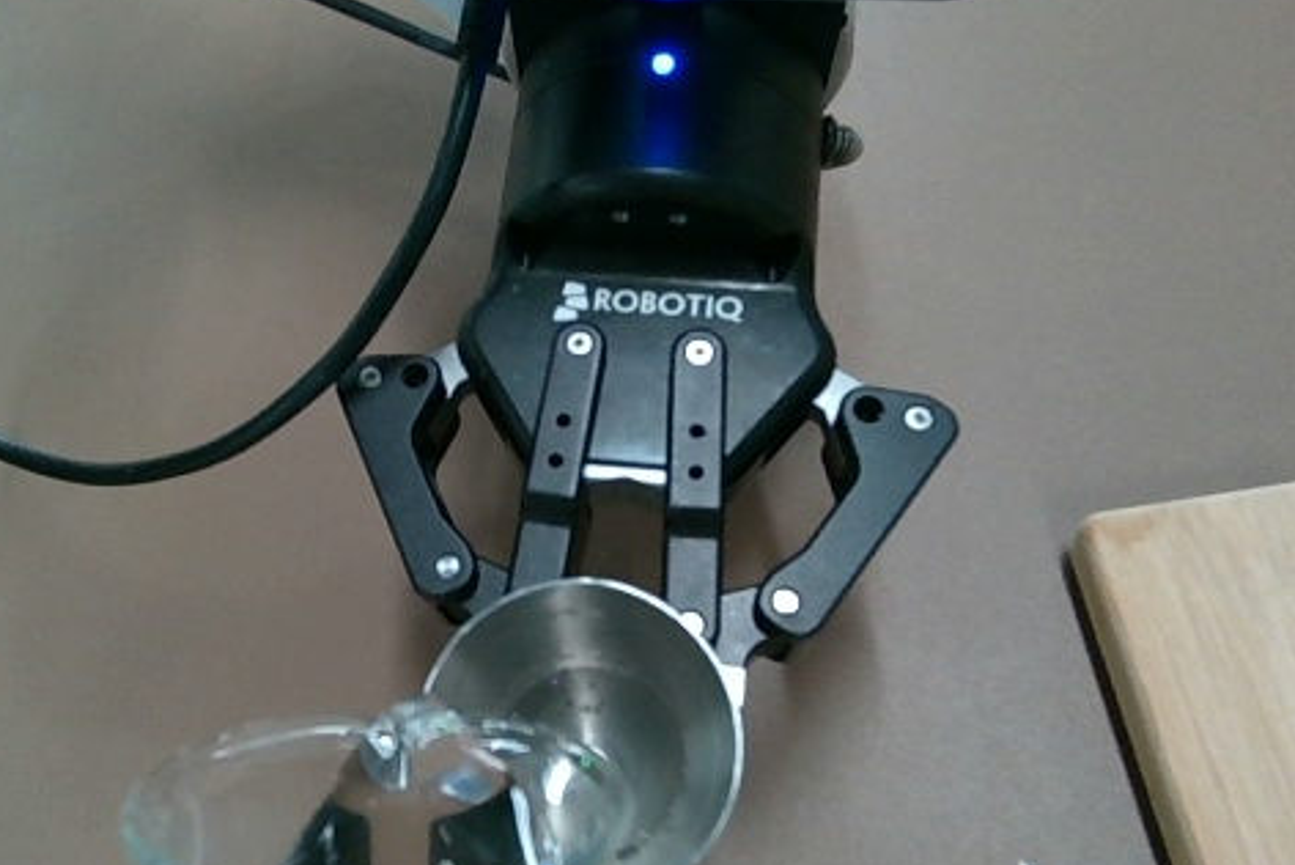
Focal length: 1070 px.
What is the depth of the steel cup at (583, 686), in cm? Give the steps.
True size ≈ 5.3 cm
Edge pixels: (503, 596), (717, 836)
Size in the image = √((717 - 503)² + (836 - 596)²) = 322 px
Depth = focal length · true size / size in the image = 1070 · 5.3 / 322 = 17.6 cm
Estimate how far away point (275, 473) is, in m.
0.366
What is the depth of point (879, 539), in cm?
20.0
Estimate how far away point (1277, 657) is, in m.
0.247
